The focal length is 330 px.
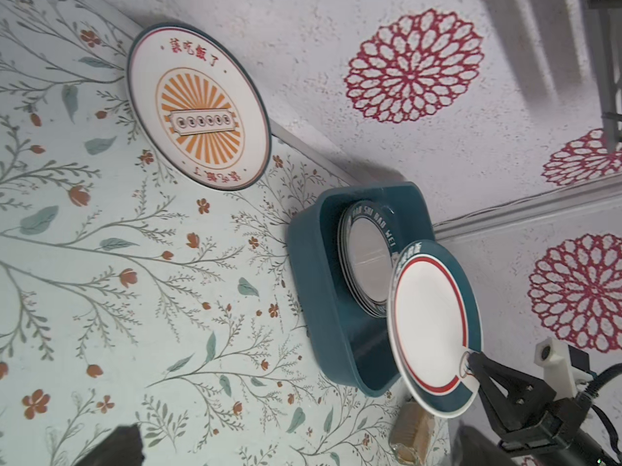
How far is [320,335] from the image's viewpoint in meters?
0.409

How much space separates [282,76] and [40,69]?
27.1cm

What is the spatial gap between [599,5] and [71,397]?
1.536 feet

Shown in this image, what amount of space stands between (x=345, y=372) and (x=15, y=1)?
1.480ft

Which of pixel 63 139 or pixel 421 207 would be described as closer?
pixel 63 139

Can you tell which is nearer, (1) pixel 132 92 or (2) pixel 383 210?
(1) pixel 132 92

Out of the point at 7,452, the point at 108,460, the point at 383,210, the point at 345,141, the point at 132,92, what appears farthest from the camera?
the point at 383,210

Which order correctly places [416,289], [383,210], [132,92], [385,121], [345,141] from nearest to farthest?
[132,92], [416,289], [385,121], [345,141], [383,210]

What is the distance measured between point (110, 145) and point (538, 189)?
2.548ft

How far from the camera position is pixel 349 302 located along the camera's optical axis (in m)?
0.507

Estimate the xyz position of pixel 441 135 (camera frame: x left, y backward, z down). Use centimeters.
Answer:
(-21.3, -56.6, -14.9)

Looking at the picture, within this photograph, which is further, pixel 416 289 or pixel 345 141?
pixel 345 141

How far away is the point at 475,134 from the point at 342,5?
309mm

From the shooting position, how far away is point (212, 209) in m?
0.370

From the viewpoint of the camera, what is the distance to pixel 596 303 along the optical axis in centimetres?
64.2

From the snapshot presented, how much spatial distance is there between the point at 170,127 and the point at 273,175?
14.9 centimetres

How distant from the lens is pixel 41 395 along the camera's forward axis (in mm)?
220

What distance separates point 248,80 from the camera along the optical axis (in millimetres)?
438

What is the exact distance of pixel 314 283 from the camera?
39.9cm

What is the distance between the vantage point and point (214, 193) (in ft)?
1.235

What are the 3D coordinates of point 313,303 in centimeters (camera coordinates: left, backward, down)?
(-0.1, -40.8, 8.3)

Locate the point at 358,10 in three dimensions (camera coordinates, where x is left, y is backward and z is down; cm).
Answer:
(-5.1, -38.1, -22.7)

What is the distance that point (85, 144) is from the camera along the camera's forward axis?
28.5 cm
